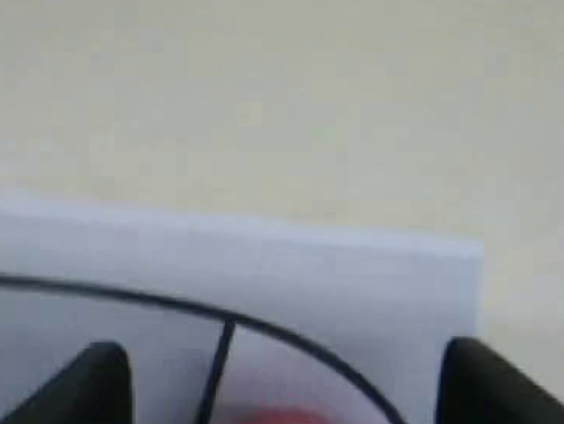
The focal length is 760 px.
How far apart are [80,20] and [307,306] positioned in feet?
0.251

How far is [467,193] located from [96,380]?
0.295 feet

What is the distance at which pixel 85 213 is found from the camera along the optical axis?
0.511 ft

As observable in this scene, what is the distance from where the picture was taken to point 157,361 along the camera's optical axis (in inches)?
6.06

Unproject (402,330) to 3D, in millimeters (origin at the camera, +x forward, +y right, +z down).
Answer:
(159, 25, 25)

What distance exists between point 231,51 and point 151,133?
0.96 inches

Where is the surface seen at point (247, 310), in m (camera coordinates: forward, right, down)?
(0.157, -0.007, 0.020)

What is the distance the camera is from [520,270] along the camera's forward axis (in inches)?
6.44

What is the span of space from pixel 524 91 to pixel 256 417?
107 millimetres

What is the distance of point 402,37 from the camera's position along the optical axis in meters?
0.166

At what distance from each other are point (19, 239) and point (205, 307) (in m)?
0.041

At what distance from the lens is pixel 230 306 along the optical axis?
0.156 m

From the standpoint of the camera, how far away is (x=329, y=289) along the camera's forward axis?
0.159 m

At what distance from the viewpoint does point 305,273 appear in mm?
159

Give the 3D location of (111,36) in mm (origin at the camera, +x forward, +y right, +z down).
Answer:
(160, -36, -37)

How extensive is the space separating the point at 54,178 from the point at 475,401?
9.4 centimetres

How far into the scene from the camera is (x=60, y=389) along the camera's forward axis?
0.107m

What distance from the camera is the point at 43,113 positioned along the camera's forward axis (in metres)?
0.157
